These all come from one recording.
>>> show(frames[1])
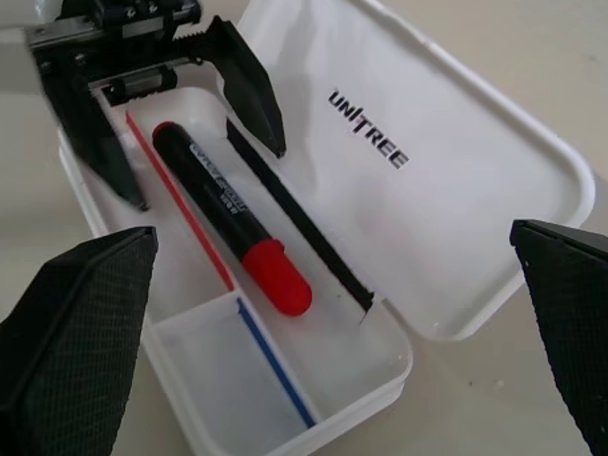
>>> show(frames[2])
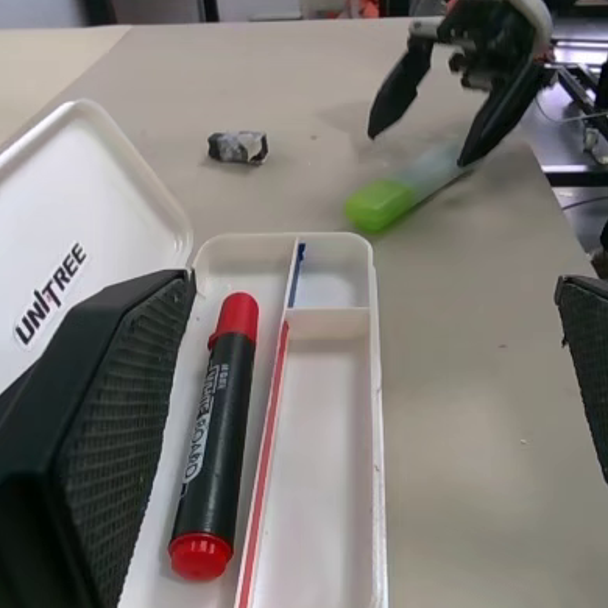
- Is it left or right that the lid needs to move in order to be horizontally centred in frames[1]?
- Left.
